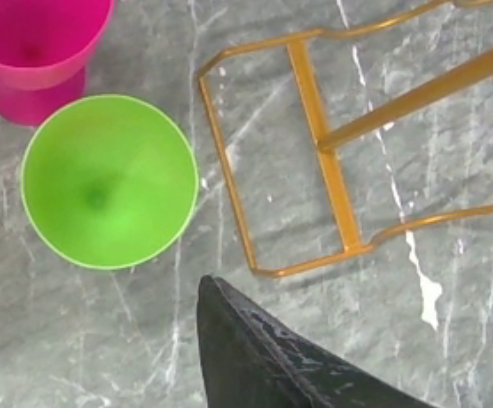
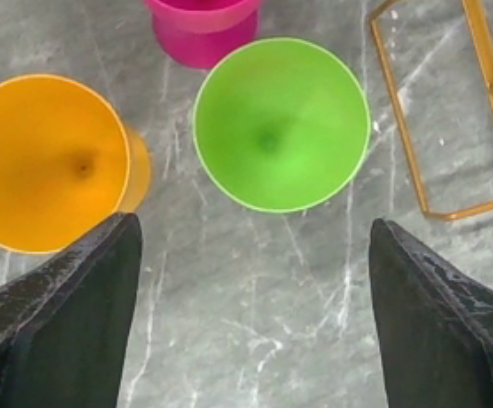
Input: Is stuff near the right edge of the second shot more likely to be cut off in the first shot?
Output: No
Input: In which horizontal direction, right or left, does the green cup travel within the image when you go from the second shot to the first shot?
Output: Left
